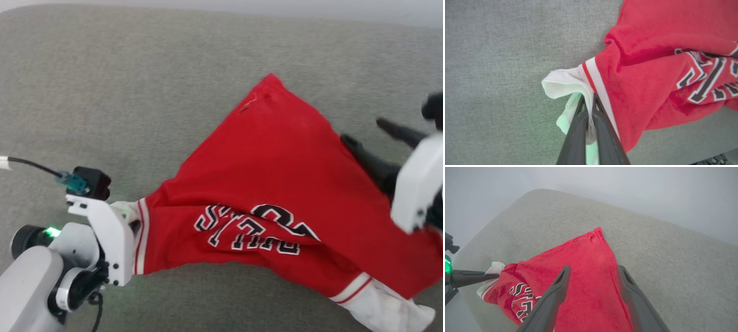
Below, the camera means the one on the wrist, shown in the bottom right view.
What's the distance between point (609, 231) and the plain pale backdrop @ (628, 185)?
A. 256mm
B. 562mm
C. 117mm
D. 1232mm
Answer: A
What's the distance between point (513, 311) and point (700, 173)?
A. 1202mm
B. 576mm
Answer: B
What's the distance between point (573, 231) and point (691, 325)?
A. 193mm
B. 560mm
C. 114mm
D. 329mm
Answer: D
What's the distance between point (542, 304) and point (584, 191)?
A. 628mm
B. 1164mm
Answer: A
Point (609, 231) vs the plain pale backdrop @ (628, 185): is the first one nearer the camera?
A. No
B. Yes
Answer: B
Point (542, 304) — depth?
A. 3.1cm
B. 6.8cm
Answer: B
